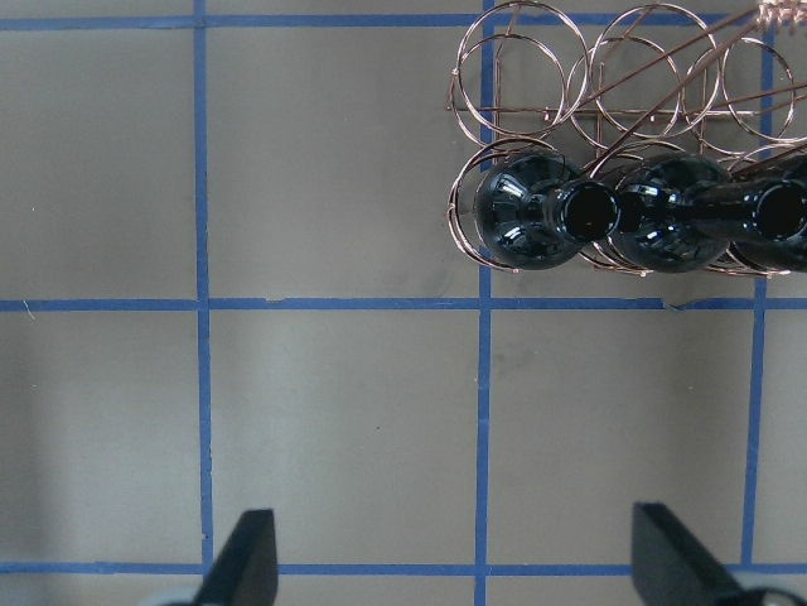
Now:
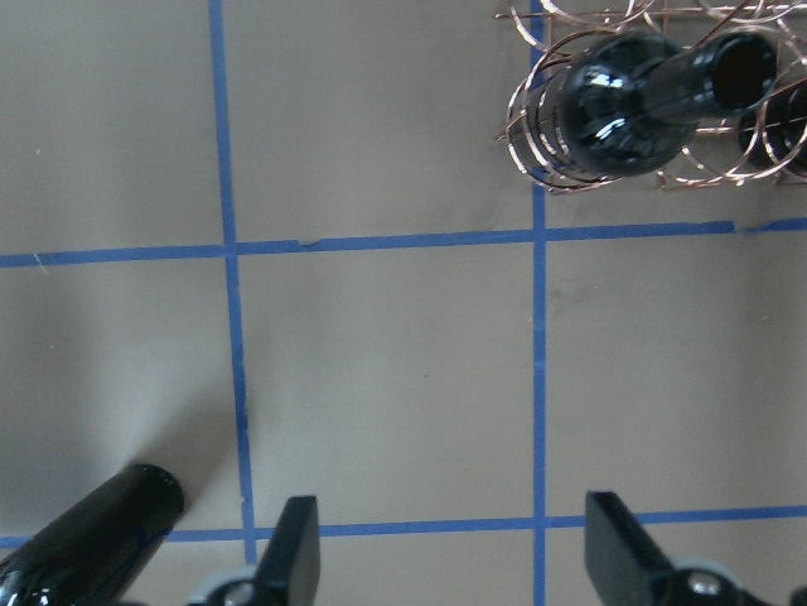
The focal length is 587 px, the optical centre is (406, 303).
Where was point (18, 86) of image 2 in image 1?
[20, 150]
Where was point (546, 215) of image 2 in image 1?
[491, 285]
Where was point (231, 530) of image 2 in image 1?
[190, 565]
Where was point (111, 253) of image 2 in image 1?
[94, 302]
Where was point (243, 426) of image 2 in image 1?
[206, 467]
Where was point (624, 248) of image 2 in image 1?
[562, 318]
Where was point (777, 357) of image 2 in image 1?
[702, 424]
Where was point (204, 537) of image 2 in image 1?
[165, 570]
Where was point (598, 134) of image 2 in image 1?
[507, 234]
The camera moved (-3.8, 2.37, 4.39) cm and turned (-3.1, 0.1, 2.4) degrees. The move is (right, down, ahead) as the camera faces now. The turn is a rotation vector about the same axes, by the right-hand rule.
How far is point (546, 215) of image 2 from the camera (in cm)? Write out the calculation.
Match in image 1: (491, 285)
Lens distortion: small
Corrected for the turn = (491, 285) rotated by (3.1, -0.1, -2.4) degrees = (489, 250)
Disparity in x = 489 - 546 = -57 px
Pixels from centre = 489 - 406 = 83 px
Depth = (focal length * move right - pixels from centre * move ahead) / disparity = (587 * (-3.8) - 83 * 4.39) / (-57) = (-2230.6 - 364.37) / (-57) = -2594.97 / (-57) = 45.5 cm
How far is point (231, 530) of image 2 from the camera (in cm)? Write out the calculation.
Match in image 1: (190, 565)
Lens distortion: small
Corrected for the turn = (190, 565) rotated by (3.1, -0.1, -2.4) degrees = (204, 536)
Disparity in x = 204 - 231 = -27 px
Pixels from centre = 204 - 406 = -202 px
Depth = (focal length * move right - pixels from centre * move ahead) / disparity = (587 * (-3.8) - (-202) * 4.39) / (-27) = (-2230.6 - (-886.78)) / (-27) = -1343.82 / (-27) = 49.8 cm
